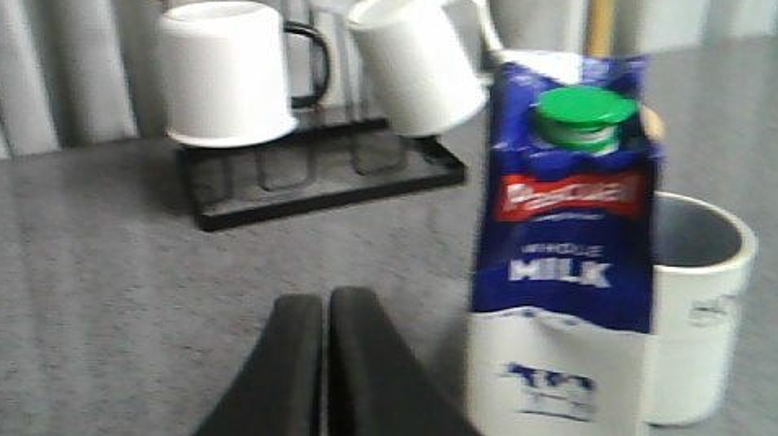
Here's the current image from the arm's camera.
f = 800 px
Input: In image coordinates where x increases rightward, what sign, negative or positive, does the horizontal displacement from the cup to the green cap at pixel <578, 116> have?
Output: positive
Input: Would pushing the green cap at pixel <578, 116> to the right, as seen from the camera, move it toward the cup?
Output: no
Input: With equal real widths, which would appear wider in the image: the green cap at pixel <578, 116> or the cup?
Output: the green cap
